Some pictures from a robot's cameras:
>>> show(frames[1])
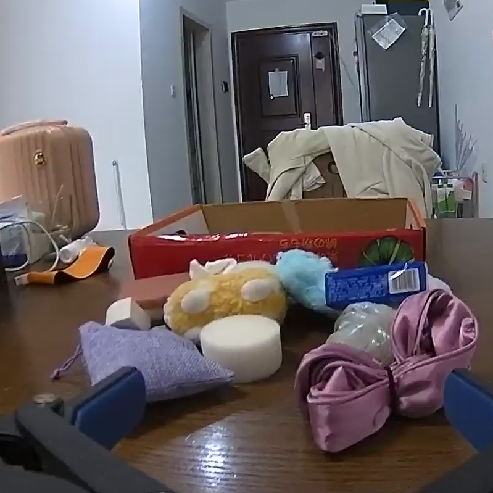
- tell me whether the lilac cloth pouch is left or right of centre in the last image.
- Left.
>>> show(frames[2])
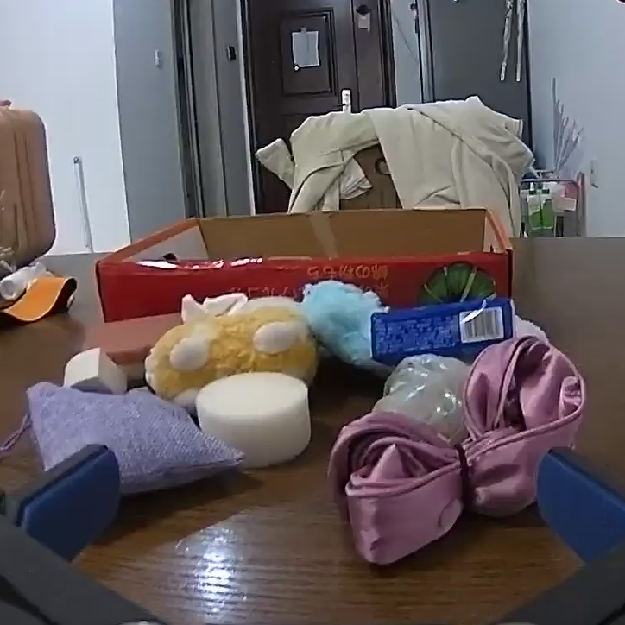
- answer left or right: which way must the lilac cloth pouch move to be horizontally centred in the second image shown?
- Right.
